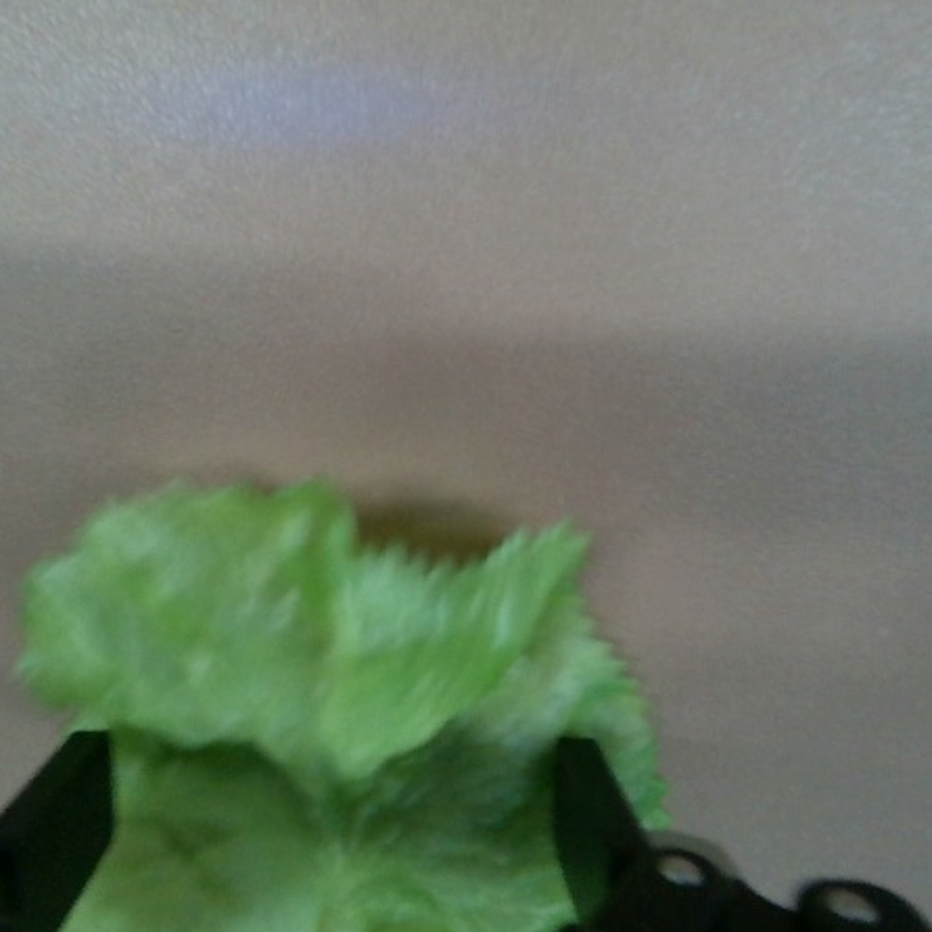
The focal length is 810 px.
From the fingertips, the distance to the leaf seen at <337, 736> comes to 5 centimeters.
